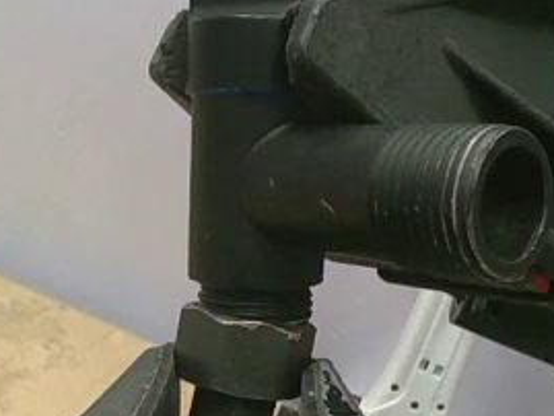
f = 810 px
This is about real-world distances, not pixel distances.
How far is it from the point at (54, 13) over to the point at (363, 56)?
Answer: Looks like 80.7 centimetres.
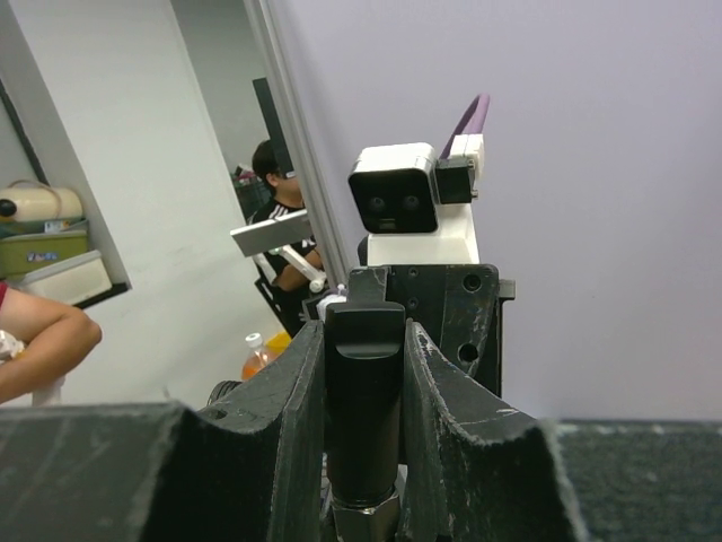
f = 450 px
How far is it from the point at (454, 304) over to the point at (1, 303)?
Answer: Looks like 93.5 centimetres.
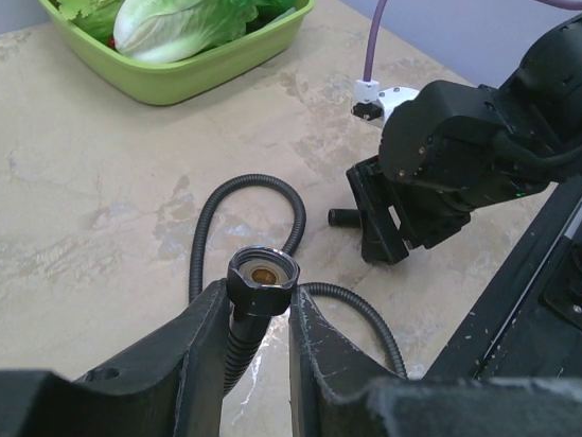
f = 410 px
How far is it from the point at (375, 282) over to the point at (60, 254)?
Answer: Looks like 32.6 centimetres.
